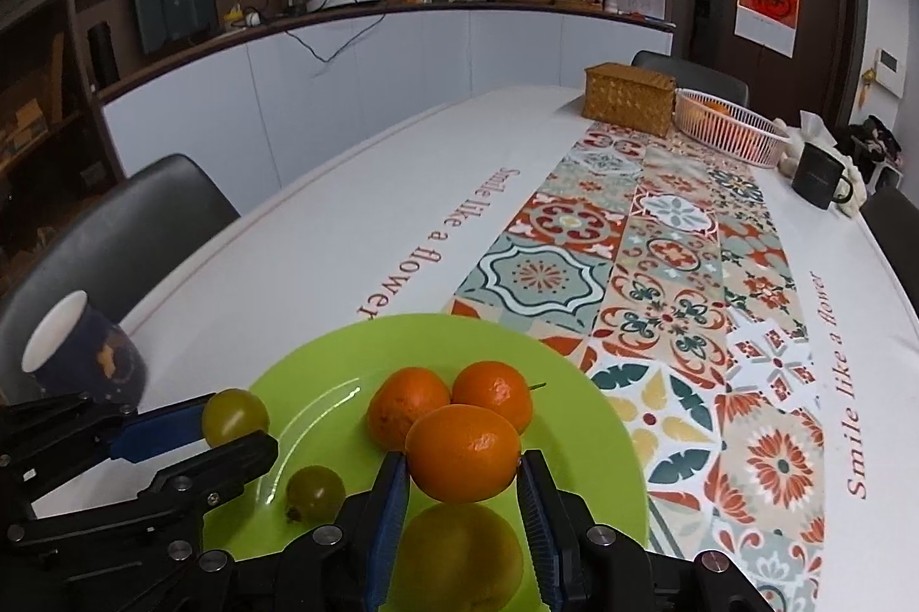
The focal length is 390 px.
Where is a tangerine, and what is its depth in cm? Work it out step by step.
Position in the image: (490, 384)
Edge pixels: (459, 373), (533, 408)
Span in pixels = √((533 - 459)² + (408 - 373)²) = 82 px
True span ≈ 3.8 cm
Depth = focal length × true span / span in pixels = 390 × 3.8 / 82 = 18.1 cm
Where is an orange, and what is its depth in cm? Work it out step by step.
Position in the image: (462, 450)
Edge pixels: (406, 453), (519, 453)
Span in pixels = 519 - 406 = 113 px
True span ≈ 3.4 cm
Depth = focal length × true span / span in pixels = 390 × 3.4 / 113 = 11.7 cm
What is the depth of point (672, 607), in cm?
6.1
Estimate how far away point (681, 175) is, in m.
0.431
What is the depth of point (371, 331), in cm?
22.9
